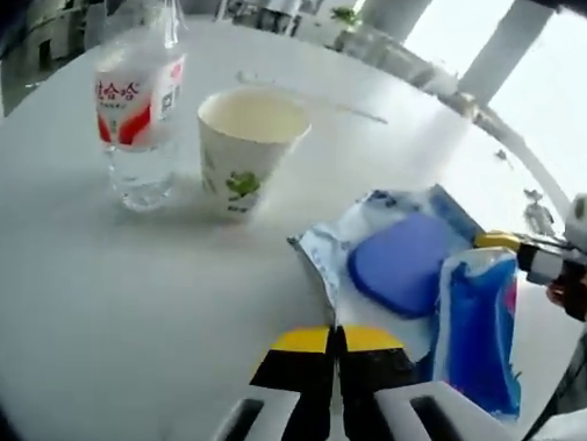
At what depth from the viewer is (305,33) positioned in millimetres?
2322

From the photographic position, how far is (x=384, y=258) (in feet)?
0.594

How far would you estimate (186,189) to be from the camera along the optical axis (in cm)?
19.6

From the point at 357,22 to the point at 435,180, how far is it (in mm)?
3228

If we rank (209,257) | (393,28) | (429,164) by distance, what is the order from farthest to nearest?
(393,28), (429,164), (209,257)

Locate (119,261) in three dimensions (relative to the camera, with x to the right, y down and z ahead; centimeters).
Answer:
(-12.4, 2.8, 14.0)

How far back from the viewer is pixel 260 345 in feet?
0.456

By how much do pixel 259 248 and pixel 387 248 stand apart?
0.326 feet

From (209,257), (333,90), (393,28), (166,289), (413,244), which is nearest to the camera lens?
(166,289)

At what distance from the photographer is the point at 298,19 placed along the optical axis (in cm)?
216.2

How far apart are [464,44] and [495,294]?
368.3 centimetres

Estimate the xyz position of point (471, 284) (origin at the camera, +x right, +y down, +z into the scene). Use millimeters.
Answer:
(137, 51, 151)

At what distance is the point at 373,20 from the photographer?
379.9 centimetres

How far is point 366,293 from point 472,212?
308 millimetres

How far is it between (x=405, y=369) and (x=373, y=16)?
19.731 feet

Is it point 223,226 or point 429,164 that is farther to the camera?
point 429,164

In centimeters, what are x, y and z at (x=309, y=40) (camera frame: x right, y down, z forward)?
(11.4, -217.7, 240.7)

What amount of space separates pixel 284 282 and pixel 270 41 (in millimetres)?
753

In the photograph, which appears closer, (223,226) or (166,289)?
(166,289)

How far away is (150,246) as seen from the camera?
156mm

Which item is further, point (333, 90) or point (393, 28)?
point (393, 28)

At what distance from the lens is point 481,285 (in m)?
0.145

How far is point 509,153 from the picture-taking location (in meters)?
1.096
